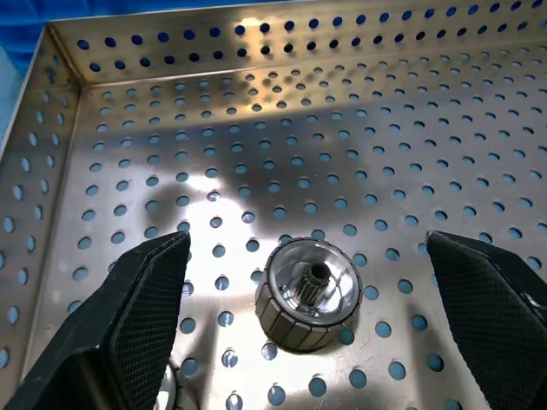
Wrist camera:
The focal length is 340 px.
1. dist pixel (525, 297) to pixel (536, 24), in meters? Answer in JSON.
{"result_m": 0.250}
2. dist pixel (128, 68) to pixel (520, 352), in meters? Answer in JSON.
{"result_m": 0.213}
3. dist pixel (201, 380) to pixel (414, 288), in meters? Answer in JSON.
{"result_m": 0.087}
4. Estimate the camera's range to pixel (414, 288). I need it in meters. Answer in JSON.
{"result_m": 0.135}
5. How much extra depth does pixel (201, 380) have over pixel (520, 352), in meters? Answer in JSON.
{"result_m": 0.049}
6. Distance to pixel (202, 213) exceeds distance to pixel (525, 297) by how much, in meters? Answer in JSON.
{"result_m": 0.087}
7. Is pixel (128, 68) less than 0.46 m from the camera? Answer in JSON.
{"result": true}
